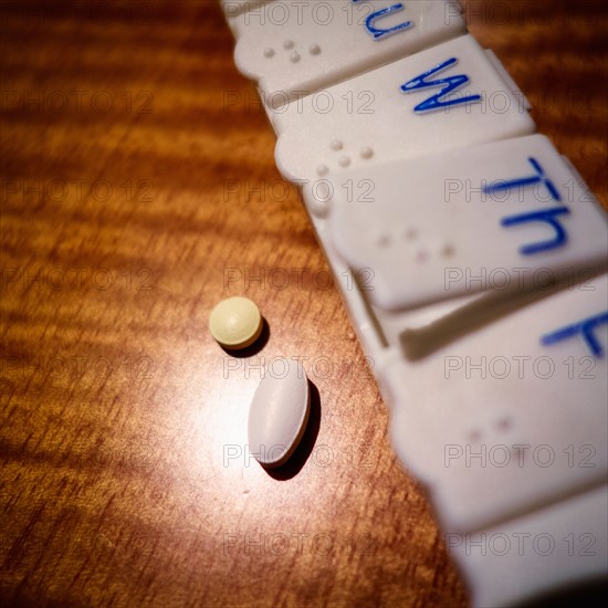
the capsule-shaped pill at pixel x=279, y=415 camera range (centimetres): 9.0
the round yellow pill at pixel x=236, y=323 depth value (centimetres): 9.8
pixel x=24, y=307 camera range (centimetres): 10.7
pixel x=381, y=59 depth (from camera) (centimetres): 9.4
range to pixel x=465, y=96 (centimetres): 8.8
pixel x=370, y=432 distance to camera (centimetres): 9.2
